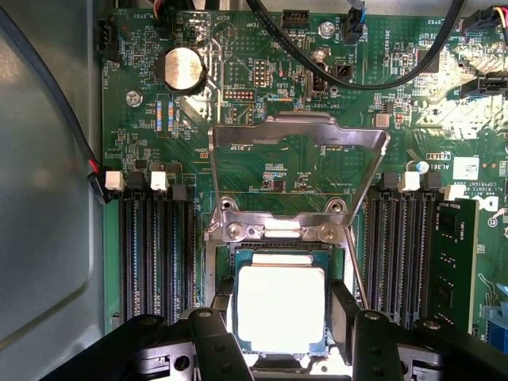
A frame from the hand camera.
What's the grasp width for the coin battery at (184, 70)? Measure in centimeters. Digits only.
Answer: 2.0
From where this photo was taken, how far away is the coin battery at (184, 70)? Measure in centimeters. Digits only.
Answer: 15.0
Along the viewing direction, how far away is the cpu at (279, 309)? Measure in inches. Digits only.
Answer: 6.0
